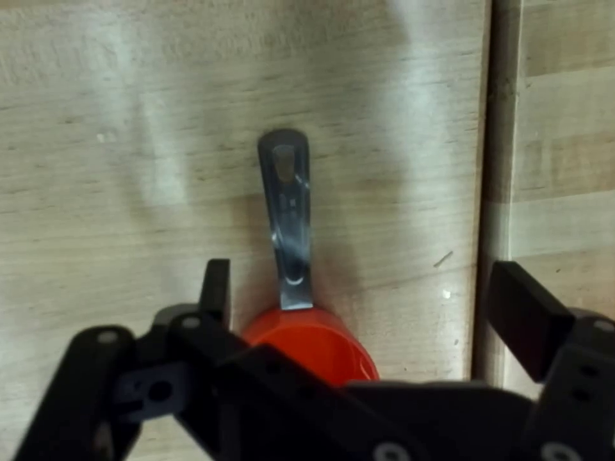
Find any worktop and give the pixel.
(x=56, y=161)
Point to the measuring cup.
(x=311, y=340)
